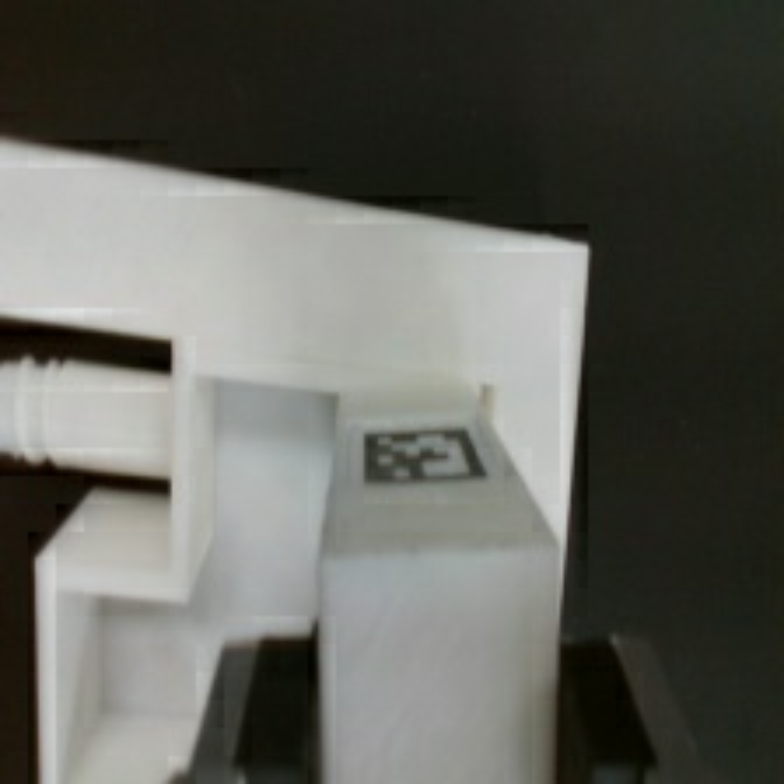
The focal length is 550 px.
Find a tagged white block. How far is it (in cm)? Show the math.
Location: (439, 561)
Opposite edges: (323, 586), (558, 586)
Size in the image = 558 - 323 = 235 px
Physical size: about 2.9 cm
Distance = focal length * physical size / size in the image = 550 * 2.9 / 235 = 6.8 cm
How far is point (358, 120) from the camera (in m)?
0.148
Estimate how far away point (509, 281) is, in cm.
12.6
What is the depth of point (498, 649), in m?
0.068
